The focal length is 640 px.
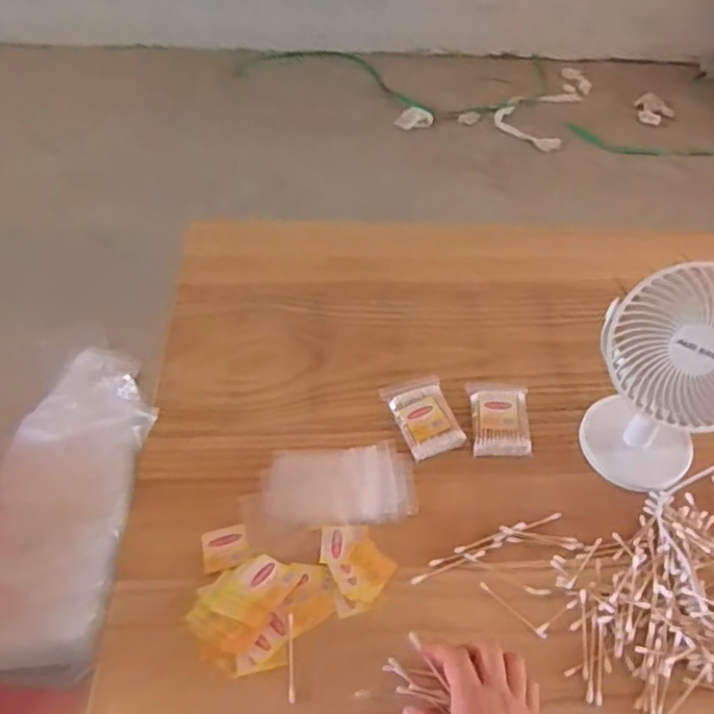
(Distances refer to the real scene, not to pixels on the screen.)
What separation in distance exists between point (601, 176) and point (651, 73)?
743 millimetres

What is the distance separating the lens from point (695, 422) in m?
0.517

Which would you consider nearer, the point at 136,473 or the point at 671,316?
the point at 671,316

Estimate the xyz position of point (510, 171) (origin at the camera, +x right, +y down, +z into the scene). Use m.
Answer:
(0.446, -0.528, 1.864)

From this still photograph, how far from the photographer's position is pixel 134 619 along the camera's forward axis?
541 millimetres

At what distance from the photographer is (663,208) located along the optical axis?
5.484ft

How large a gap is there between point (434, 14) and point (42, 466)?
2052 mm

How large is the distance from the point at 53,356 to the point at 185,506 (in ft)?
1.093

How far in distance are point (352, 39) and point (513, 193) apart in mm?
819

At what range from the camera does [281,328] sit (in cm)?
74.6

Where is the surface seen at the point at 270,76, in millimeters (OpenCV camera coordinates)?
(-249, -828, 2044)

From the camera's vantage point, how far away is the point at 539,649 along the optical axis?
0.506 m

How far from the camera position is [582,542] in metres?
0.574

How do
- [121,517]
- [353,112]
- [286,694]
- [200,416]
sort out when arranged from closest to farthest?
[286,694] → [121,517] → [200,416] → [353,112]

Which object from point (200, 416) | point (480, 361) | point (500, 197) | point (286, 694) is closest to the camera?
point (286, 694)

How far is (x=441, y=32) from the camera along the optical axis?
221.3 centimetres

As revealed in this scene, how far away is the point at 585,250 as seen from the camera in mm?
829

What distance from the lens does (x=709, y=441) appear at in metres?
0.645

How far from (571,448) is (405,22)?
194.7 centimetres

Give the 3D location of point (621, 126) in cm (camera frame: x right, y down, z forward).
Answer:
(83.0, -71.3, 199.9)

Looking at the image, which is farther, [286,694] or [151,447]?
[151,447]

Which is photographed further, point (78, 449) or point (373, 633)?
point (78, 449)

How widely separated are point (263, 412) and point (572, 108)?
1.785 meters
